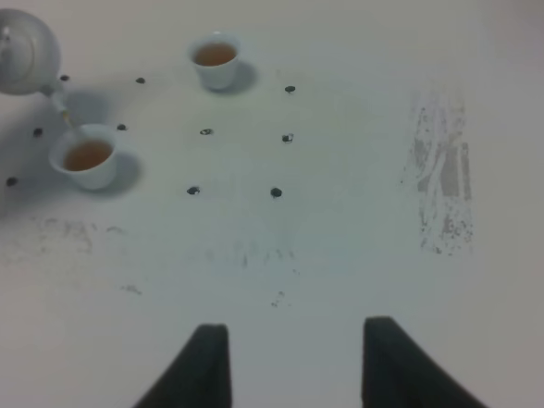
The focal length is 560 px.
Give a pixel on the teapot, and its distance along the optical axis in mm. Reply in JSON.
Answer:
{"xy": [11, 61], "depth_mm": 438}

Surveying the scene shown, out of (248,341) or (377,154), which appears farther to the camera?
(377,154)

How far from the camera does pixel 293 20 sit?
0.636m

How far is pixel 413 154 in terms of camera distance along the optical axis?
0.488 meters

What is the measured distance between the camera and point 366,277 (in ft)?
1.351

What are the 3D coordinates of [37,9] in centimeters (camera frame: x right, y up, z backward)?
(-29.0, 24.0, -69.5)

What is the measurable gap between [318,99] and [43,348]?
32.7cm

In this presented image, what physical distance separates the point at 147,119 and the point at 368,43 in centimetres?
24.6

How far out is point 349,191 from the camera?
1.533 ft

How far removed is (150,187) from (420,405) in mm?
425

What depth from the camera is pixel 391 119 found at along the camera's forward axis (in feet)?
1.699

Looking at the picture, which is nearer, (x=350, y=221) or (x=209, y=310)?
(x=209, y=310)

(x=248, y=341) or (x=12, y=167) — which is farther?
(x=12, y=167)

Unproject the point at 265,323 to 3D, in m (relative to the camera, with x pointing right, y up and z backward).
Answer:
(-0.004, -0.085, -0.395)

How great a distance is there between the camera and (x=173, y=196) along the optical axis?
48.1cm

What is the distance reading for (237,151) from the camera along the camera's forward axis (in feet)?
1.673

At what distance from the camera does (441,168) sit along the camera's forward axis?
1.557 ft

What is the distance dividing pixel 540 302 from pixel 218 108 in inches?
12.99
